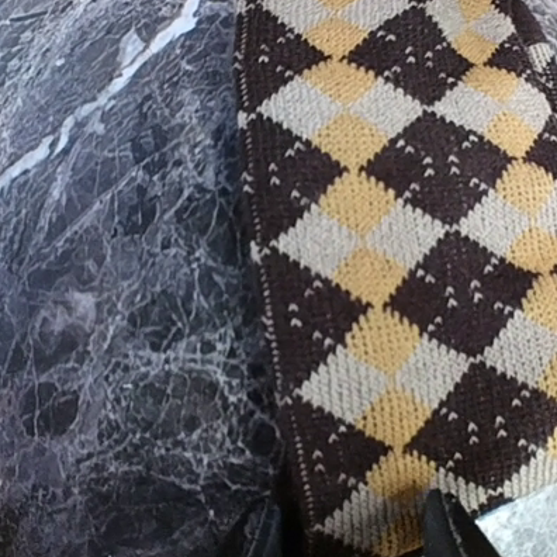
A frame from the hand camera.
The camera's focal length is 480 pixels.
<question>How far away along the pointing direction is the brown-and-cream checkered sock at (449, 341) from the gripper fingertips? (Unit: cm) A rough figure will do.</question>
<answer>2</answer>
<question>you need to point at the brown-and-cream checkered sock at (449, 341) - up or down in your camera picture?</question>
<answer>up</answer>
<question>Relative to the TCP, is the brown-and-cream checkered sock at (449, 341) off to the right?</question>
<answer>yes</answer>
